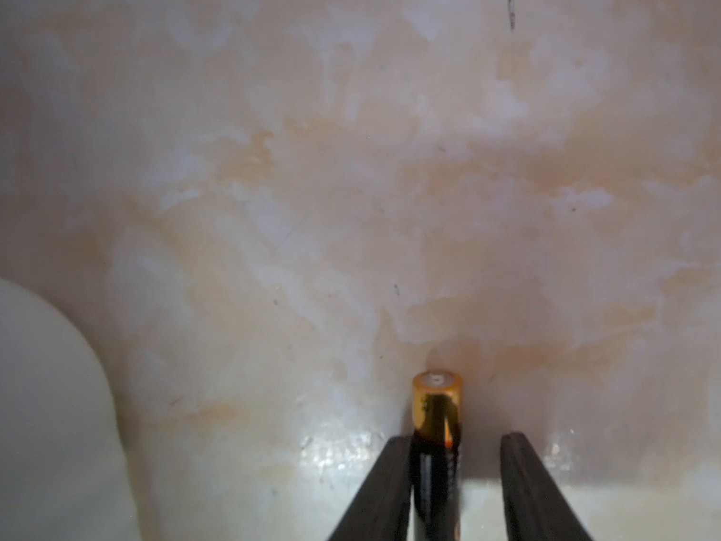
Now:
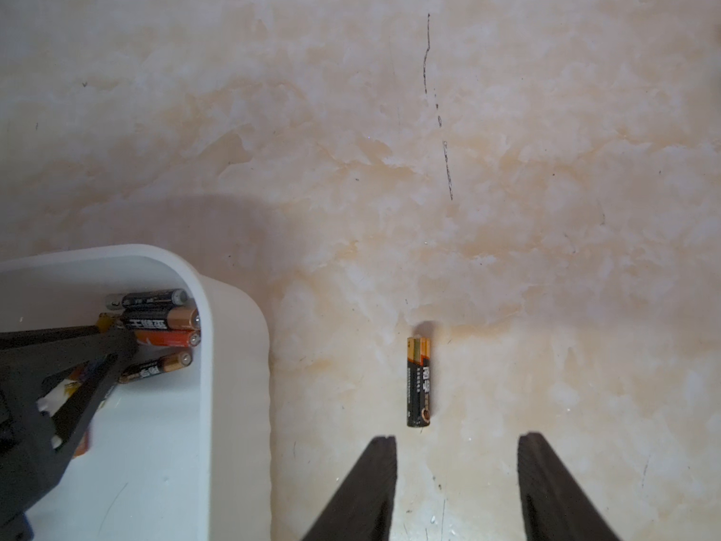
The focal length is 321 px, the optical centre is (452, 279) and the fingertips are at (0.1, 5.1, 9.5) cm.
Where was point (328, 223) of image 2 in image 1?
[191, 82]
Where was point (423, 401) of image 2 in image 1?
[453, 514]
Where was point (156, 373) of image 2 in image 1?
out of view
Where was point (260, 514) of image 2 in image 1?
out of view
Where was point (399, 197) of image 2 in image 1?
[371, 14]
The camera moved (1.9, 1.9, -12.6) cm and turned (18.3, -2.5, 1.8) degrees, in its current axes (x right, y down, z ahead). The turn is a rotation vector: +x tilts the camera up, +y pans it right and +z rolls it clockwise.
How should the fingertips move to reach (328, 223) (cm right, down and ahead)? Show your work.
Same point in image 1: (191, 82)
Lens distortion: small
Without the rotation = (191, 82) rotated by (-18.3, 2.5, -1.8) degrees = (239, 214)
Disparity in x = 239 - 328 = -89 px
Pixels from centre = 239 - 452 = -213 px
Depth = (focal length * move right - pixels from centre * move ahead) / disparity = (321 * 1.9 - (-213) * (-12.6)) / (-89) = (609.9 - 2683.8) / (-89) = -2073.9 / (-89) = 23.3 cm
Right of the camera ≈ -9.0 cm
Down from the camera ≈ -3.8 cm
From the fingertips = (right, down, depth) - fingertips = (-9.0, -3.8, 23.3) - (0.1, 5.1, 9.5) = (-9.1, -8.9, 13.8) cm
Would the fingertips close on that exact spot? no
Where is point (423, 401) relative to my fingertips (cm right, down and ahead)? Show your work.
Same point in image 1: (453, 514)
Lens distortion: small
Without the rotation = (453, 514) rotated by (-18.3, 2.5, -1.8) degrees = (483, 729)
Disparity in y = 729 - 401 = 328 px
Pixels from centre = 729 - 279 = 450 px
Depth = (focal length * move down - pixels from centre * move ahead) / disparity = (321 * 1.9 - 450 * (-12.6)) / 328 = (609.9 - (-5670)) / 328 = 6279.9 / 328 = 19.1 cm
Right of the camera ≈ -1.7 cm
Down from the camera ≈ 6.8 cm
From the fingertips = (right, down, depth) - fingertips = (-1.7, 6.8, 19.1) - (0.1, 5.1, 9.5) = (-1.8, 1.7, 9.6) cm
Would the fingertips close on that exact spot? no
